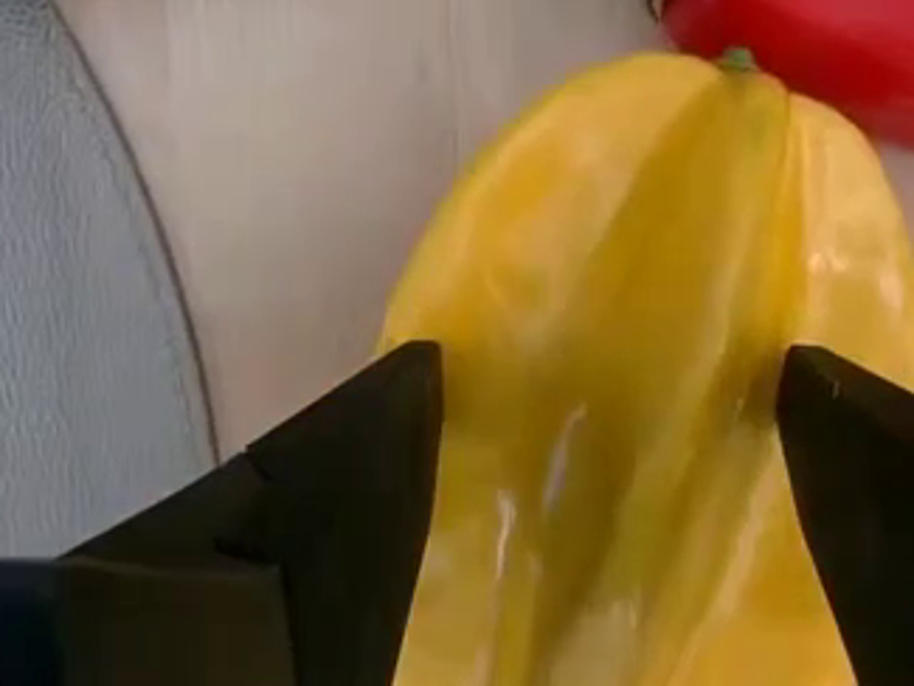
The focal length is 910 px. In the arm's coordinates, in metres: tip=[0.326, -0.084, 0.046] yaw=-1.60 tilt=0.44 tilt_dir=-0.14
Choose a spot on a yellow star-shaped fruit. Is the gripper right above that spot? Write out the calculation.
Yellow star-shaped fruit: at (662, 358)
Spot straight below the gripper: (613, 398)
Error right in the image ≈ 0.005 m
Error up in the image ≈ 0.005 m
Image right, in the arm's axes = (cos(yaw), sin(yaw)) = (cos(-1.60), sin(-1.60)) = (-0.029, -1.000)
Image up, in the arm's axes = (-sin(yaw), cos(yaw)) = (1.000, -0.029)
Move = error right · image right + error up · image up = 0.005 · (-0.029, -1.000) + 0.005 · (1.000, -0.029) = (0.005, -0.005) m
Goal = tip + move = (0.326, -0.084) + (0.005, -0.005) = (0.331, -0.089) m
Length of the move = √(0.005² + (-0.005)²) = 0.007 m
Lined up (within 0.02 m)? 0.007 < 0.02, so yes
